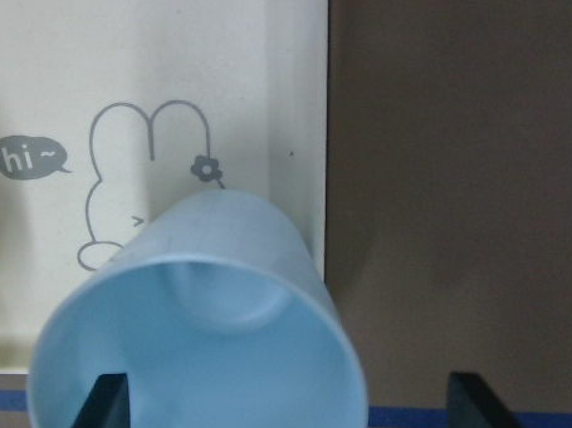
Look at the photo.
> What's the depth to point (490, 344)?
Approximately 22.5 centimeters
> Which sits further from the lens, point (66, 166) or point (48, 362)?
Point (66, 166)
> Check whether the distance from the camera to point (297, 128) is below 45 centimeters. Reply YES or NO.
YES
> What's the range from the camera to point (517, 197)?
Approximately 20.6 centimeters
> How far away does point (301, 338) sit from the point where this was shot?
Approximately 19.0 centimeters
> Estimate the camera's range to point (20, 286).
Approximately 21.6 centimeters
